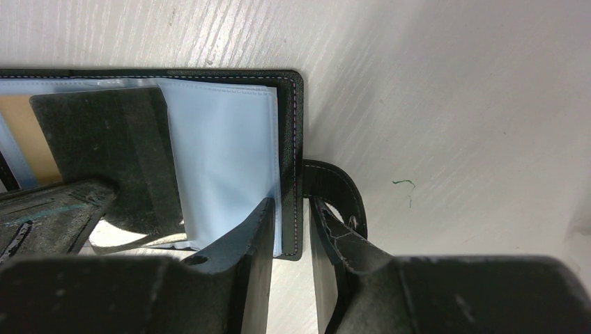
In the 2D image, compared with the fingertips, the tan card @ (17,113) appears higher.
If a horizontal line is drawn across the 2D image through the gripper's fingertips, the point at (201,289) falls below it.
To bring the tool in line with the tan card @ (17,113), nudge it left.
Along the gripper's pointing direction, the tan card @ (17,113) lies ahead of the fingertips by 1.0 inches.
